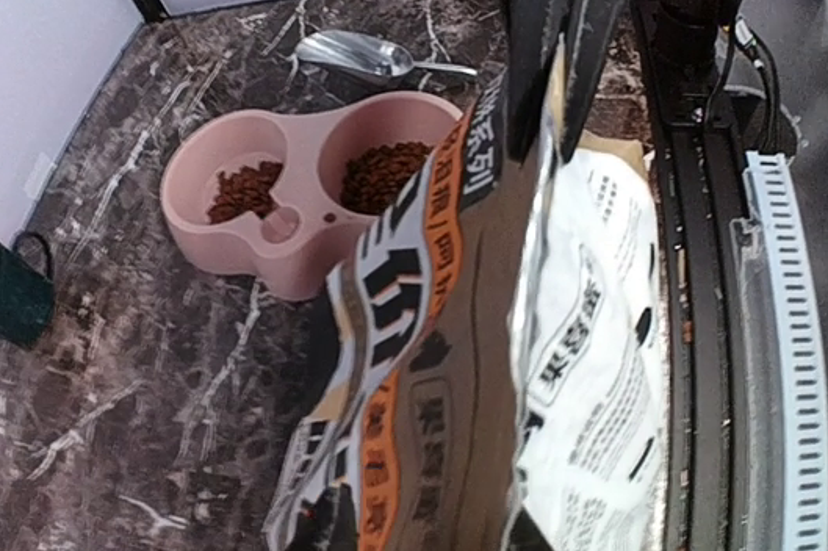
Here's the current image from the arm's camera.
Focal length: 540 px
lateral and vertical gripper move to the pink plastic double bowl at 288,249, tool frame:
left 90 millimetres, then down 94 millimetres
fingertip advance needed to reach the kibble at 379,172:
364 millimetres
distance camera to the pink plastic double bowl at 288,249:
398 millimetres
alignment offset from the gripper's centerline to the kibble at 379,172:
left 24 millimetres, then down 58 millimetres
